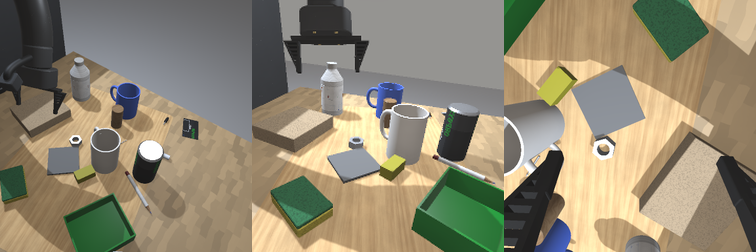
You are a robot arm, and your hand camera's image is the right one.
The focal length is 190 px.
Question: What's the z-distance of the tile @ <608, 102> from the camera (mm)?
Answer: It's roughly 282 mm from the lens.

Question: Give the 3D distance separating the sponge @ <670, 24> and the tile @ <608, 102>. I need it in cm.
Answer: approx 13.2 cm

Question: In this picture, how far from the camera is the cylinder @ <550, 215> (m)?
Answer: Roughly 0.286 m from the viewpoint.

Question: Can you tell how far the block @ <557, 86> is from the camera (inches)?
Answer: 10.4 in, roughly.

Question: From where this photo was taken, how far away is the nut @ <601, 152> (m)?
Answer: The depth is 0.300 m.

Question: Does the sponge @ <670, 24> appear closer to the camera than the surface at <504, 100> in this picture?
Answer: Yes

